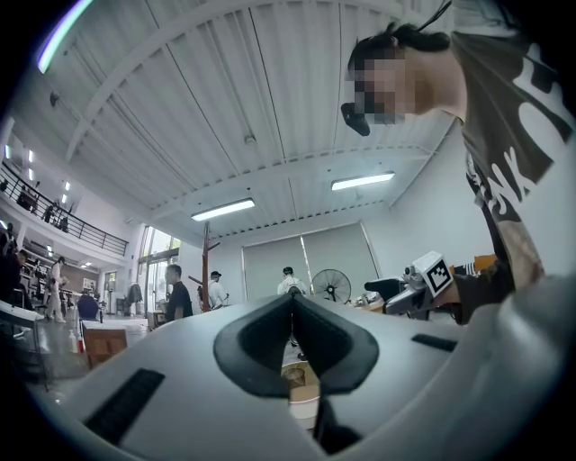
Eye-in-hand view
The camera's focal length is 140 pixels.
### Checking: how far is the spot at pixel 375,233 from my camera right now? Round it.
3.4 m

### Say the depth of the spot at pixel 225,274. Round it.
3.5 m

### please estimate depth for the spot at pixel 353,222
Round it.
3.7 m

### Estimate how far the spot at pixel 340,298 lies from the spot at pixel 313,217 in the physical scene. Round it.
2.2 m

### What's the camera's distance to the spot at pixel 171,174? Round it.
1.6 m

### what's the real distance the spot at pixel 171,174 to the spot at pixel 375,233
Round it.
4.7 m

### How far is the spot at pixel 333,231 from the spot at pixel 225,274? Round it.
3.3 m

